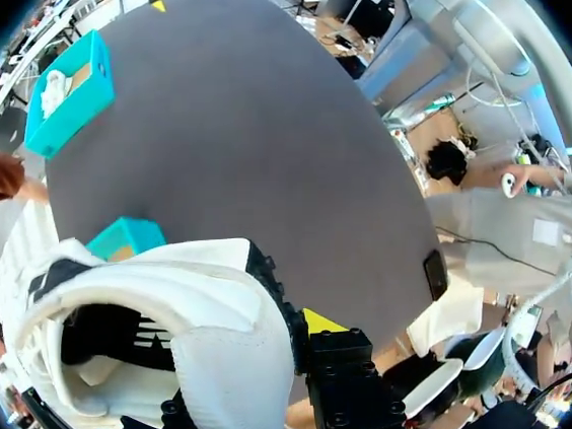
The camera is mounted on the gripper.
**Question:** What depth does the camera see the point at (370, 96) at?
**Answer:** around 817 millimetres

**Question:** Checking: how far is the point at (377, 181) from the point at (305, 76)?
**Answer:** around 348 millimetres

**Question:** how far away is the point at (186, 89) from the camera in this shot
**Answer:** around 445 millimetres

**Question:** Can you tell if the point at (305, 76) is more than 200 millimetres away from the camera? Write 1 for yes and 0 for no.
**Answer:** 1

**Question:** Give me the difference in range between the point at (399, 380) and the point at (377, 181), the first being farther.
**Answer:** around 233 millimetres

